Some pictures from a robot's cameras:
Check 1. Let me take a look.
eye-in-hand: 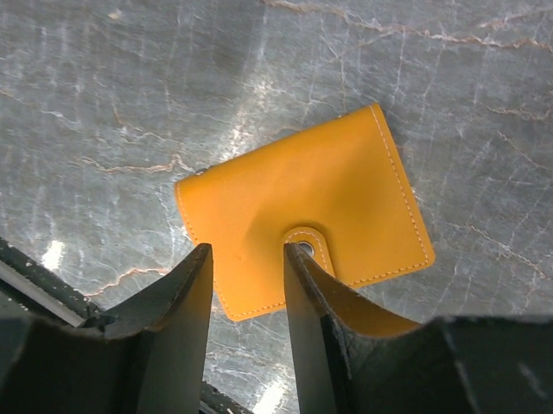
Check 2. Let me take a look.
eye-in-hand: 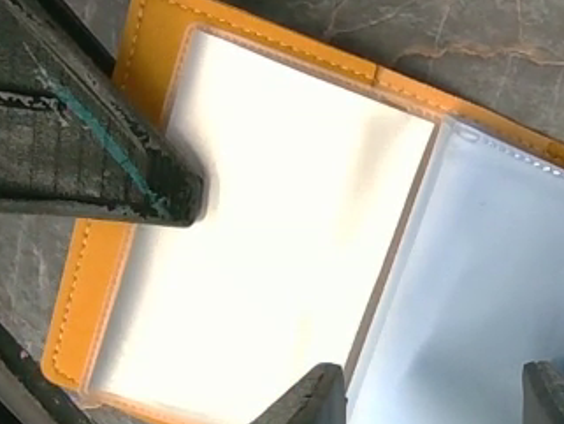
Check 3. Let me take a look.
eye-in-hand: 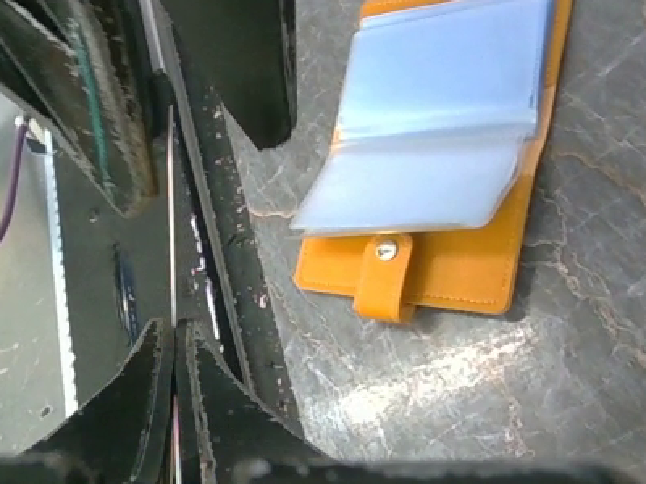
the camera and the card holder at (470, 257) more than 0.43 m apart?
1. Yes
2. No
2
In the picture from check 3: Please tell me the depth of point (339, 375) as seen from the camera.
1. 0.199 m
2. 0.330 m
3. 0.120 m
2
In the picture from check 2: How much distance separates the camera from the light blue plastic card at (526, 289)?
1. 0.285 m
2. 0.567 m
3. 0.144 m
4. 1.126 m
3
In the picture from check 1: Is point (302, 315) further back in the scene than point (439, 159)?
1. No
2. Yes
1
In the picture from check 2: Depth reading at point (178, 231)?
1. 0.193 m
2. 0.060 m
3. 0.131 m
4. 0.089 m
1
